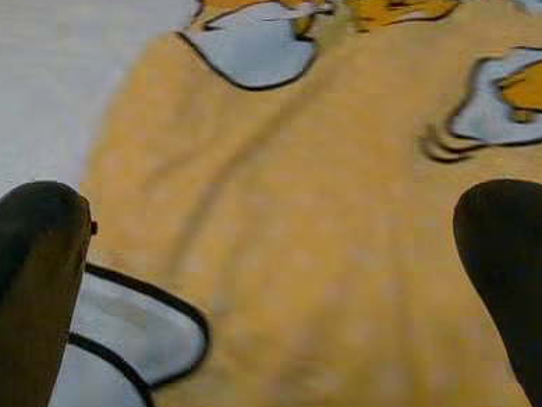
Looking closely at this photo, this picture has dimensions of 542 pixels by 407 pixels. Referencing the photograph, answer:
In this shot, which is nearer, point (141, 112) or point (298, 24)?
point (141, 112)

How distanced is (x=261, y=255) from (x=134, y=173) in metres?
0.101

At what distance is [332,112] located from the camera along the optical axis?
16.90 inches

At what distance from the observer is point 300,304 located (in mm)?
313

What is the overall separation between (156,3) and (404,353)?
21.90 inches

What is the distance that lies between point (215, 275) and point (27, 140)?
8.50 inches

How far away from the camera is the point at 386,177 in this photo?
362 millimetres

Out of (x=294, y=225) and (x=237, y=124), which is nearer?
(x=294, y=225)

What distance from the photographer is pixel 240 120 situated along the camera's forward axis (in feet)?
1.367

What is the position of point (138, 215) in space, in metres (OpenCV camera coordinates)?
(-0.081, 0.007, 0.343)

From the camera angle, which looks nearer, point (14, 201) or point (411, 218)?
point (14, 201)

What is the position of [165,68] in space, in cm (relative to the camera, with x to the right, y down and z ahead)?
(-8.1, -10.2, 42.6)

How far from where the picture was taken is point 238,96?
436 millimetres

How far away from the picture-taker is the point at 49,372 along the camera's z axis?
0.084 metres

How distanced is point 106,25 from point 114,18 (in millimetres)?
23

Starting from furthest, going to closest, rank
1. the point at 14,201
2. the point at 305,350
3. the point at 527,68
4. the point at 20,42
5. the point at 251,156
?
the point at 20,42, the point at 527,68, the point at 251,156, the point at 305,350, the point at 14,201

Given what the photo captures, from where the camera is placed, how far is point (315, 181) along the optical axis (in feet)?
1.195

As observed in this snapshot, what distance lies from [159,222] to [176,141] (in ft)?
0.225

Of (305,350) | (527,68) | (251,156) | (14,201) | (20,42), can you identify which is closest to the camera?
(14,201)

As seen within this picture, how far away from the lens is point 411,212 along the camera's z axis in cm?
33.8

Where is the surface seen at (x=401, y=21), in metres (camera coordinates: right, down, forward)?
(0.131, -0.182, 0.570)

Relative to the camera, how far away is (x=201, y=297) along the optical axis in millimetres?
318

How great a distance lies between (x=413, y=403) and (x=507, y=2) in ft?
1.608
